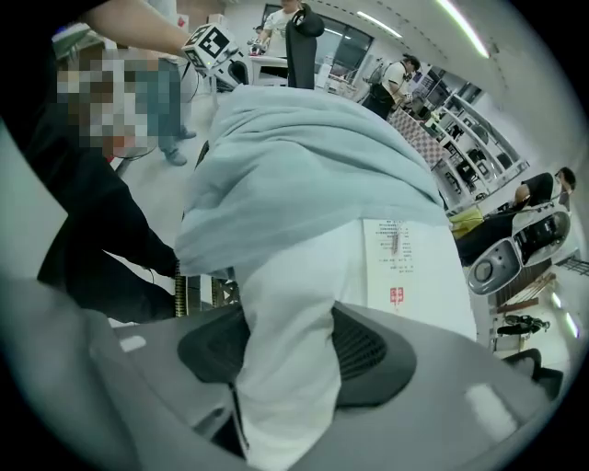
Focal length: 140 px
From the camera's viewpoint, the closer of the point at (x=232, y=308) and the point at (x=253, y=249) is the point at (x=232, y=308).
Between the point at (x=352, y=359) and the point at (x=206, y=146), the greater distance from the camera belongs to the point at (x=206, y=146).
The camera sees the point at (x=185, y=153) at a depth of 105.1cm.
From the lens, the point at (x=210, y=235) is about 9.5cm away.
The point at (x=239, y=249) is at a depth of 9.7cm.
